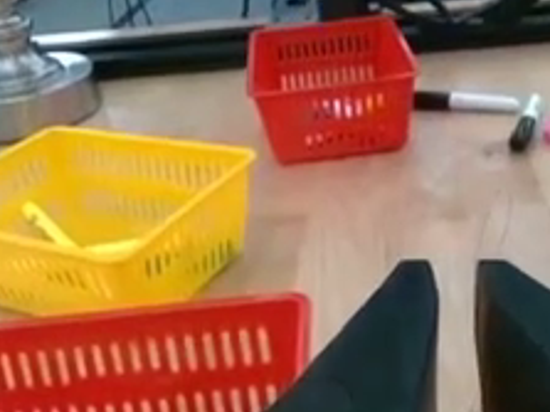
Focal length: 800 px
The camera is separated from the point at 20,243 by 38.6cm.
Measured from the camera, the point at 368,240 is 44.6cm away.
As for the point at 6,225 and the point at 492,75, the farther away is the point at 492,75.
